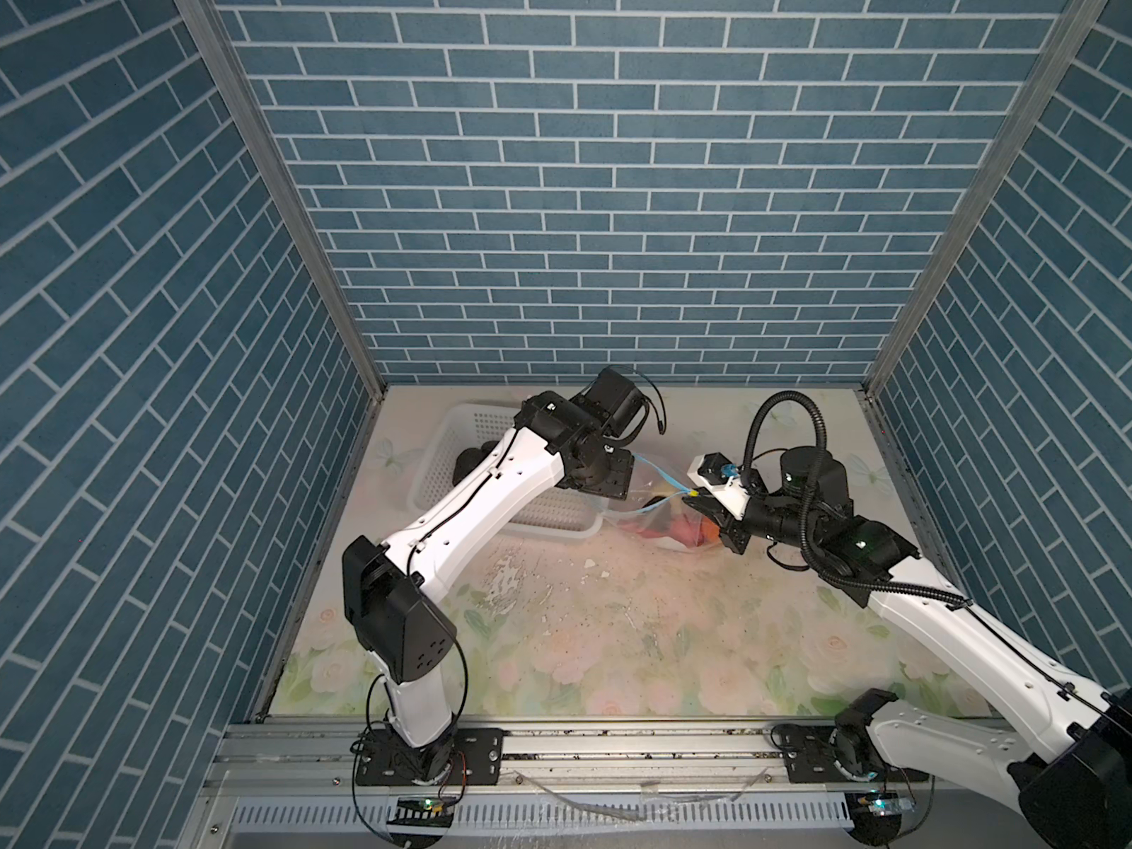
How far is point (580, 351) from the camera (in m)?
1.195
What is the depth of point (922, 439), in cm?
109.4
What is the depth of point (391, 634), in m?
0.450
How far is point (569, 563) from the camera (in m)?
0.946
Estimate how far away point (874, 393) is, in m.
1.265
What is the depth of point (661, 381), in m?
1.247
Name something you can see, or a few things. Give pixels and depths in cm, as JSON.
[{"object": "pink toy fruit", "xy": [689, 527], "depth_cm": 79.1}]
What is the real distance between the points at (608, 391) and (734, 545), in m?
0.261
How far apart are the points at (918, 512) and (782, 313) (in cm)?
49.7
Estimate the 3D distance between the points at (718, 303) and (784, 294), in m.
0.135
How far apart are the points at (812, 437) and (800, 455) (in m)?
0.095
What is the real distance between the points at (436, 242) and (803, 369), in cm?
86.2
